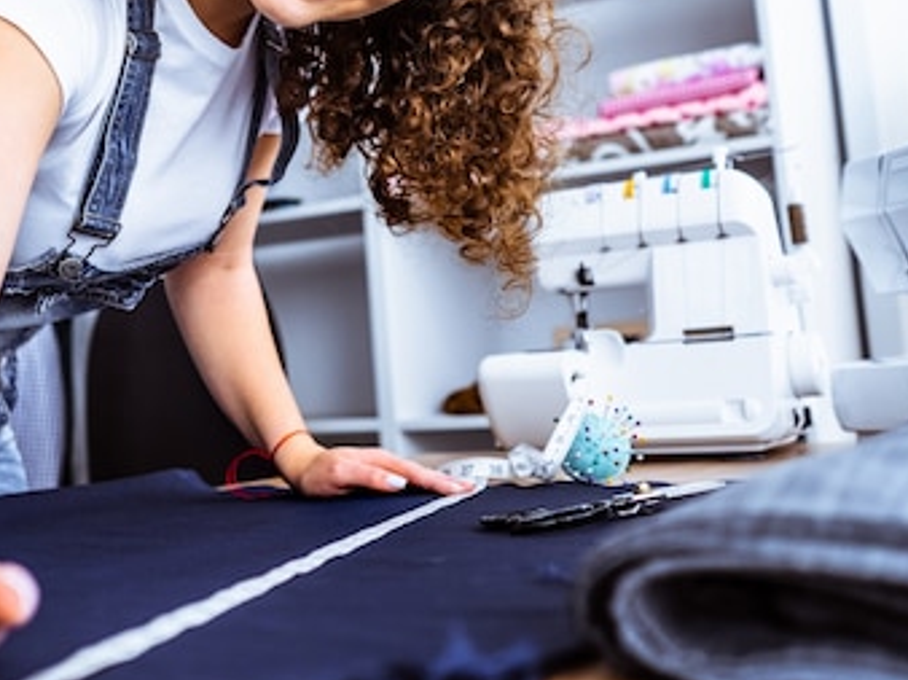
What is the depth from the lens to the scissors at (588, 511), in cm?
90.9
